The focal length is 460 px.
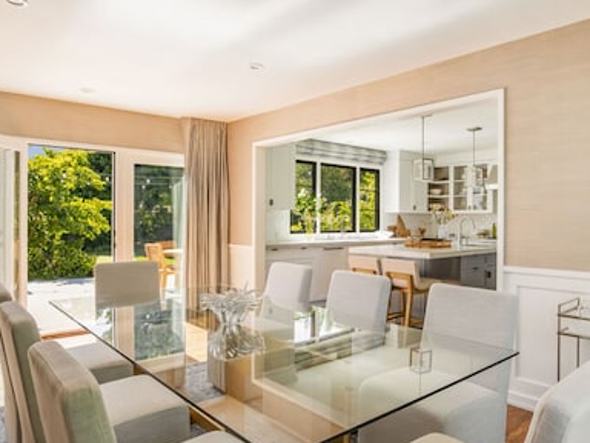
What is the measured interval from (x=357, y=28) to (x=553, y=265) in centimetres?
195

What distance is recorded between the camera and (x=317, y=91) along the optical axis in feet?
14.5

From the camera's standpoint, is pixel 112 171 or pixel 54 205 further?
pixel 54 205

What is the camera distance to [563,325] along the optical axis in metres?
2.71

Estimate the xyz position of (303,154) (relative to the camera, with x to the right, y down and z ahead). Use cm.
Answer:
(14, -97, 671)

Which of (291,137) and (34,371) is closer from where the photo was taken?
(34,371)

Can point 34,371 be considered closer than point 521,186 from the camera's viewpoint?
Yes

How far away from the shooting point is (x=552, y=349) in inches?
111

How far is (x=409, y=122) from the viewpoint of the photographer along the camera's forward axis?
18.4 feet

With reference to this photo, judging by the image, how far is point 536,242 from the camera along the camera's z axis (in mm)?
2890

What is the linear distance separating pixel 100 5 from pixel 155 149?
292 cm

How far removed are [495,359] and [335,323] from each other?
0.92 m

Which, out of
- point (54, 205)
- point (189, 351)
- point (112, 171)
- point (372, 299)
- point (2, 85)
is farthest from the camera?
point (54, 205)

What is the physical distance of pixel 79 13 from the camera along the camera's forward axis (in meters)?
2.78

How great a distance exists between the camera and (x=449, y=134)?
6.40 m

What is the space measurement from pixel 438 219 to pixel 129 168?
4.88 meters

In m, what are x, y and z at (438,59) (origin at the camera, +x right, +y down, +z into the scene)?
(1.09, -1.22, 3.41)

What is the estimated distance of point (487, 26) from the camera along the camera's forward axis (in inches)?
110

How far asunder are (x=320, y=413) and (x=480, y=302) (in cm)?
108

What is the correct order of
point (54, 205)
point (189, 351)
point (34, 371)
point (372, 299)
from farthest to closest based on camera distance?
point (54, 205) > point (372, 299) > point (189, 351) > point (34, 371)

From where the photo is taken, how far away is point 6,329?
160cm

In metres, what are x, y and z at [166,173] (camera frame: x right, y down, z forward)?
(-1.52, -0.58, 5.64)

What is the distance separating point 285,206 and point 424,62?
306cm
